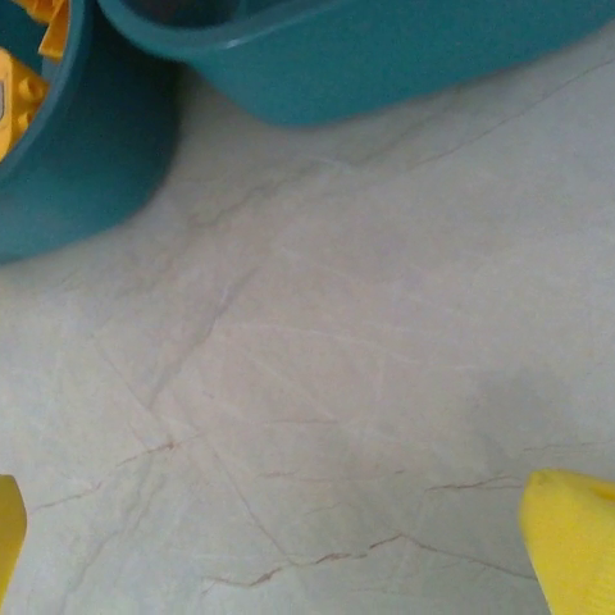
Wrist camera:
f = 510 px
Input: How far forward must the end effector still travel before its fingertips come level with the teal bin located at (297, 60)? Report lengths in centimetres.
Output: 7.5
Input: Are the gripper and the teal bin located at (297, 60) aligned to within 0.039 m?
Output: Nope.
